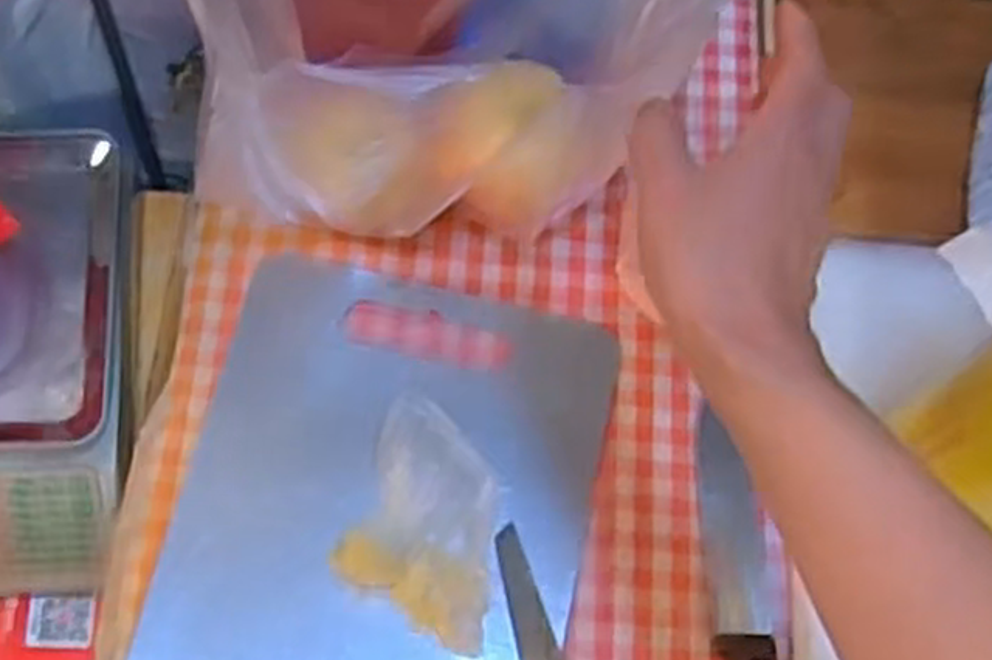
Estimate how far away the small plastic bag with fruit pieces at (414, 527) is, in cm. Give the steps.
Opposite edges: (436, 404), (359, 594)
Actual size ~ 11.7 cm
Size in the image = sqrt((436 - 359)**2 + (594 - 404)**2) = 205 px
Focal length ~ 1160 px
Distance = focal length * actual size / size in the image = 1160 * 11.7 / 205 = 66.2 cm
